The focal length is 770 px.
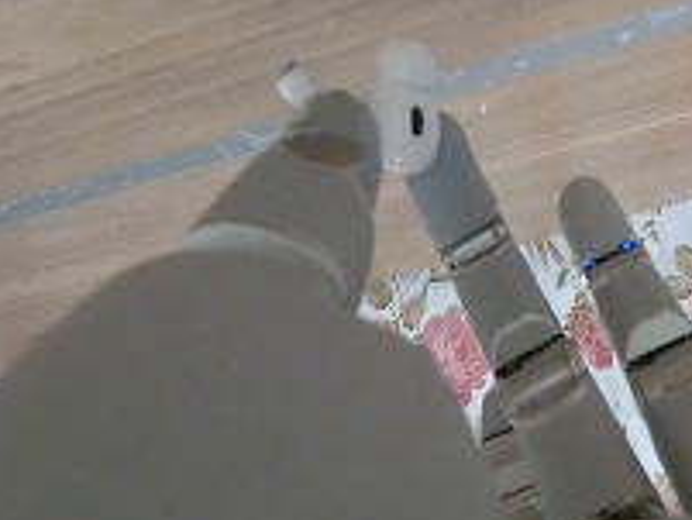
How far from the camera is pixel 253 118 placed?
0.932 feet

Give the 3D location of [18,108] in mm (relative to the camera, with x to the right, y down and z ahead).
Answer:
(-91, -39, 258)

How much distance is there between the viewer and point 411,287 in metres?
0.55

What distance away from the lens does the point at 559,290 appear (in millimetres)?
512

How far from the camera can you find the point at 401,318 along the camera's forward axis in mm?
556

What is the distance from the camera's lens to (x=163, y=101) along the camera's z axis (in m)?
0.26

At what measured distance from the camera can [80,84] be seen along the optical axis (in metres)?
0.25

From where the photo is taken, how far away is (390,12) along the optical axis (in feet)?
0.75

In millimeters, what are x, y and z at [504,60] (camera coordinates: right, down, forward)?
(56, -63, 263)

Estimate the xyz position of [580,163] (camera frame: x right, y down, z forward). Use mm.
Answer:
(120, -45, 377)

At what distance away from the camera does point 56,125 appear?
272 millimetres

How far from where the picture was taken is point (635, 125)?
1.119ft
